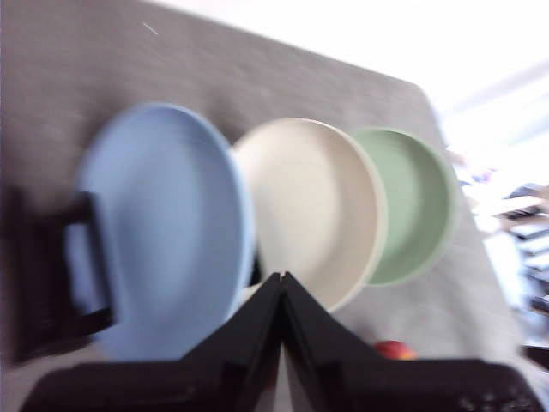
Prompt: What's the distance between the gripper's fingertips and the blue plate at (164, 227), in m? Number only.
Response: 0.215

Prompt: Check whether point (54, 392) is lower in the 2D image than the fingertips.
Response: yes

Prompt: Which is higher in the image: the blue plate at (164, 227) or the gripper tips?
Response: the blue plate at (164, 227)

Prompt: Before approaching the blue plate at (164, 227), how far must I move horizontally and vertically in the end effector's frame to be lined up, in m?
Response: 0.096 to the left and 0.055 down

